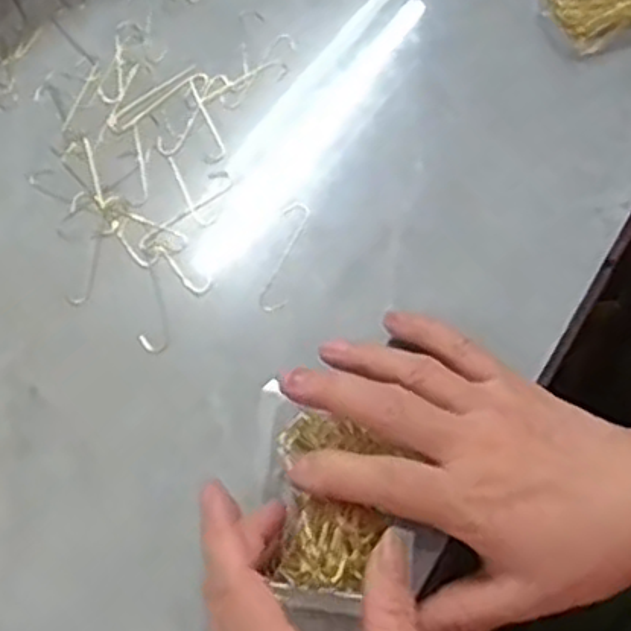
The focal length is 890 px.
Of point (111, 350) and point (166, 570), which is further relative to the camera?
point (111, 350)

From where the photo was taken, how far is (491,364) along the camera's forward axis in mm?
410

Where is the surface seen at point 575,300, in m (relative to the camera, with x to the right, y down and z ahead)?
(0.132, -0.009, 0.458)

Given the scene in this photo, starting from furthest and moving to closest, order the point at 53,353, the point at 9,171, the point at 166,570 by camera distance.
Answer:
the point at 9,171 → the point at 53,353 → the point at 166,570

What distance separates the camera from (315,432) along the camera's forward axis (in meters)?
0.408

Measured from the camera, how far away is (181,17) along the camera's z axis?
1.795 ft

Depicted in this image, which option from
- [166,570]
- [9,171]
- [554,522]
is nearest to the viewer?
[554,522]

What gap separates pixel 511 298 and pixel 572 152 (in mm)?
96

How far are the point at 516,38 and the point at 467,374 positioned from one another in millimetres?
227

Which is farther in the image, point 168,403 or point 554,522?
point 168,403

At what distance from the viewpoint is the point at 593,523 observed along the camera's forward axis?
0.369 meters

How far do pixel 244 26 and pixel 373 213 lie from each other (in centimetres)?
16.0

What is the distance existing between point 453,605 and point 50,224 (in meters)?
0.279

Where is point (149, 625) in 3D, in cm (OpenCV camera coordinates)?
(-7.0, 12.8, 40.3)

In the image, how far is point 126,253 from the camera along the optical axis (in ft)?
1.555

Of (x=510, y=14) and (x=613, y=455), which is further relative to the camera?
(x=510, y=14)

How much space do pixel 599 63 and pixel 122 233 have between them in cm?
29.3

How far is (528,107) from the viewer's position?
500mm

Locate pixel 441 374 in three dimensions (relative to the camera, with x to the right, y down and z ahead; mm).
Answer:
(56, 25, 403)

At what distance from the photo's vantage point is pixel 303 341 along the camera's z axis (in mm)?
450

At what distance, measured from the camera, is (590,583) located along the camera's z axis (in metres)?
0.376

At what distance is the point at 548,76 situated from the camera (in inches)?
19.99

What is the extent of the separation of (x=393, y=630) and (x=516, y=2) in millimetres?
368
